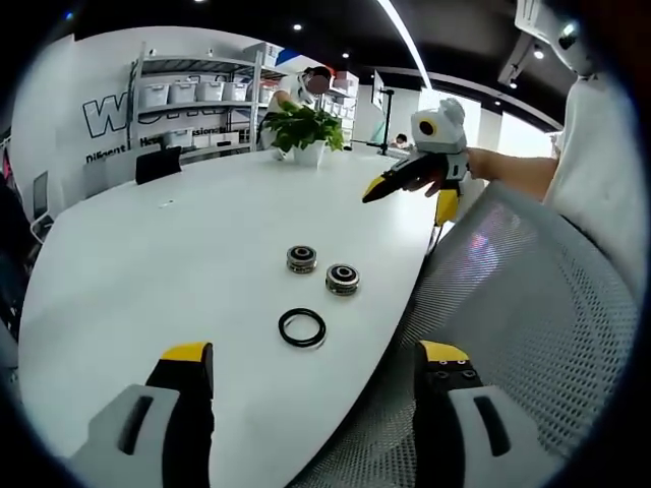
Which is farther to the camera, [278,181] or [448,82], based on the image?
[448,82]

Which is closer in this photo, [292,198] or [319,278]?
[319,278]

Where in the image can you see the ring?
[302, 327]

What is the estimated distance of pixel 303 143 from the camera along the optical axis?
2.822 feet

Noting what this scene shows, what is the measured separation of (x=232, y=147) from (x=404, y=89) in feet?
16.551

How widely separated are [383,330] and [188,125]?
3.008 meters

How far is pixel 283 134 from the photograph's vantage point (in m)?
0.851

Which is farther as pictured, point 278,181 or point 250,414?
point 278,181

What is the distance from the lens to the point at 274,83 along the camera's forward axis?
8.706ft

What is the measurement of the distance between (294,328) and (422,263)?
0.258 m

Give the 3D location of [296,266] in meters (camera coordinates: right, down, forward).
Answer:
(-0.032, 0.026, 0.280)

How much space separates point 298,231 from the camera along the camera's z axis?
38.6 cm

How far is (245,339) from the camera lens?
187mm

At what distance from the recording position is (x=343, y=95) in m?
3.848

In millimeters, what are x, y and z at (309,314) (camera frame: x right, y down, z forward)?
(-12, 73, 223)

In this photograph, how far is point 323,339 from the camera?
7.88 inches

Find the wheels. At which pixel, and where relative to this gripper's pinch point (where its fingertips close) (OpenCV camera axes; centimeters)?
(343, 280), offset (2.3, -1.9, 13.9)

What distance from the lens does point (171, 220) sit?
14.97 inches

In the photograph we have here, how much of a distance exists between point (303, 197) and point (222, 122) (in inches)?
111.51
